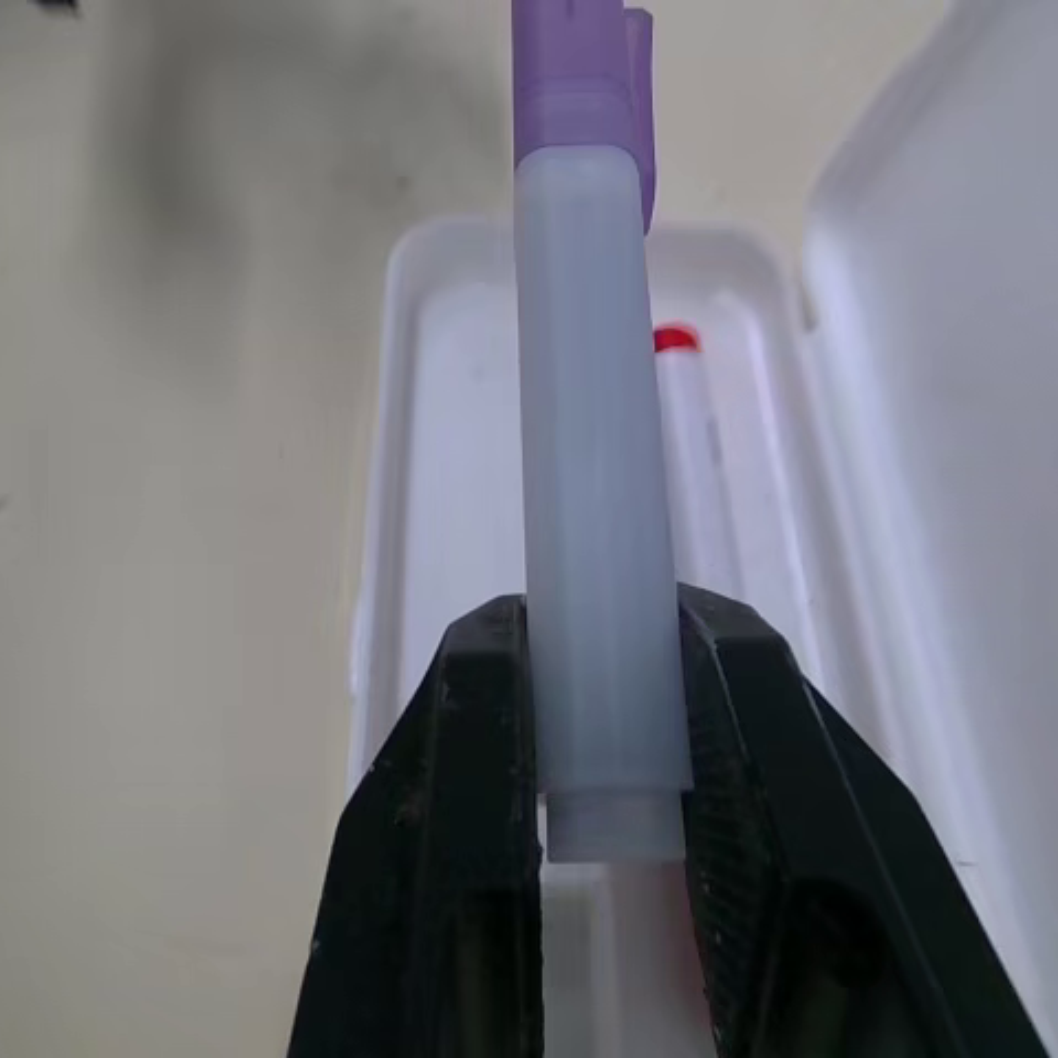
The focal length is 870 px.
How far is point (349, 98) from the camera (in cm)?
25.9
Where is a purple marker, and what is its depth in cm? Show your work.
Location: (583, 422)
Edge pixels: (522, 434), (661, 427)
Size in pixels = √((661 − 522)² + (434 − 427)²) = 139 px
Physical size ≈ 1.5 cm
Depth = focal length × physical size / size in pixels = 870 × 1.5 / 139 = 9.4 cm
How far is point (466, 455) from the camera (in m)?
0.201
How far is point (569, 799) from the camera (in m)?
0.079
